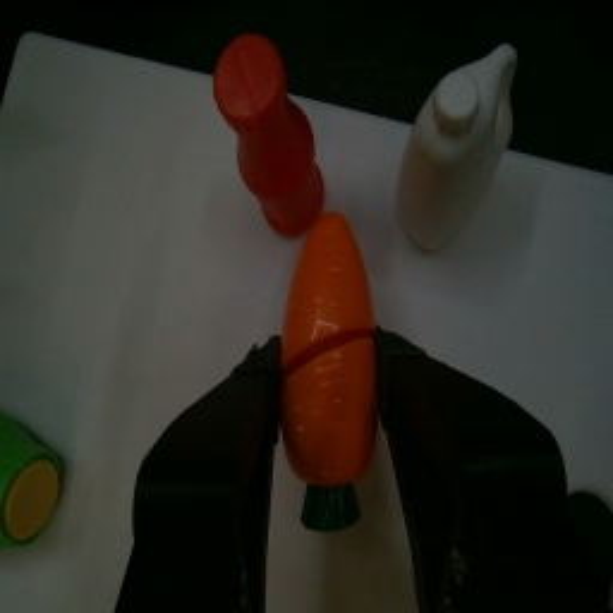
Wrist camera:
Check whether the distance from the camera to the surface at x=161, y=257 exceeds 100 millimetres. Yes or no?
yes
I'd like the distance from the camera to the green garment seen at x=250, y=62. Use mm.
This photo doesn't show any green garment.
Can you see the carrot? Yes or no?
yes
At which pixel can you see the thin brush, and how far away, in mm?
I'd need a view that shows the thin brush, and this one doesn't.
